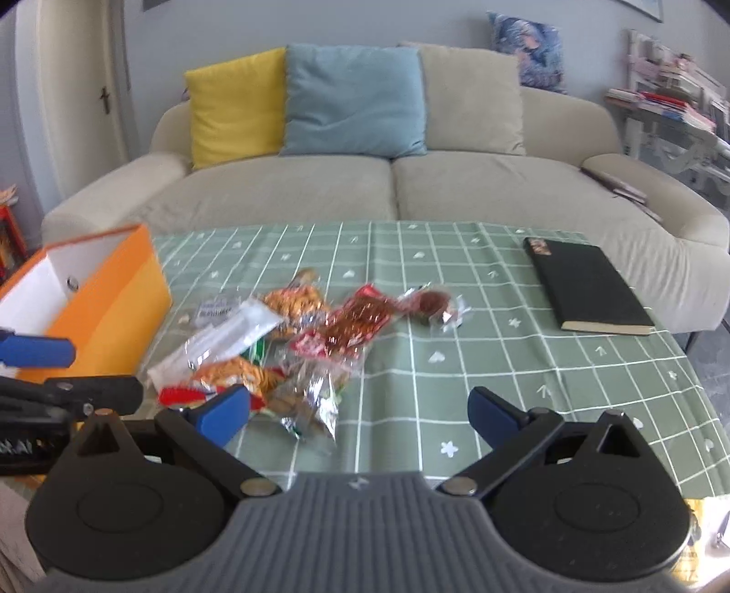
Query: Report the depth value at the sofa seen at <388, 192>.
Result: 716 mm
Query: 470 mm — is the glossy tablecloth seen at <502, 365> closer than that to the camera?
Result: yes
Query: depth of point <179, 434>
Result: 72 mm
